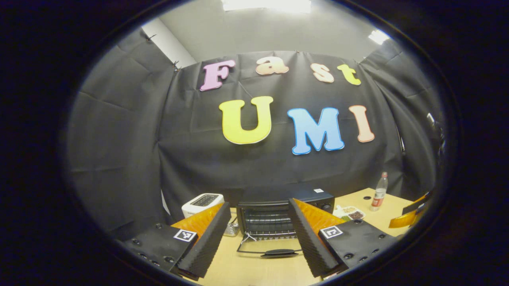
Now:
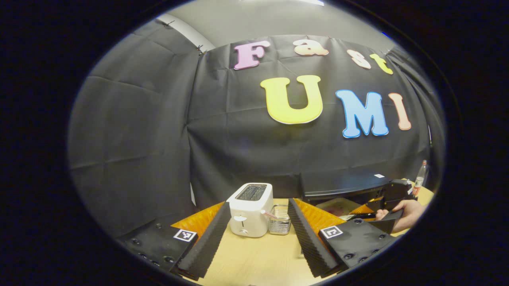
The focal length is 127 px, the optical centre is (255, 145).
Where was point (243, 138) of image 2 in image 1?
[202, 155]
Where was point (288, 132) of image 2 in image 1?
[241, 150]
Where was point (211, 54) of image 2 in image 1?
[183, 72]
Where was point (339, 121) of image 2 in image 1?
[290, 139]
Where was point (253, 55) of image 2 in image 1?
[217, 76]
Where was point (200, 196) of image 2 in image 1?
[170, 203]
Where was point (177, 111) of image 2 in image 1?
[150, 129]
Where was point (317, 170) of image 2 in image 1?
[268, 183]
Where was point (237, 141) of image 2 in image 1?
[197, 158]
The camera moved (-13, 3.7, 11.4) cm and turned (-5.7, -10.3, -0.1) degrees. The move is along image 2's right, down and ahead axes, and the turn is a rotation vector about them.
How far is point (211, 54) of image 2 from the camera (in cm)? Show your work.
Same point in image 1: (183, 72)
Lens distortion: too large to triangulate
Depth by eye ~ 80.4 cm
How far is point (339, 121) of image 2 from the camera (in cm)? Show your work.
Same point in image 1: (290, 139)
Lens distortion: too large to triangulate
Depth by eye ~ 56.6 cm
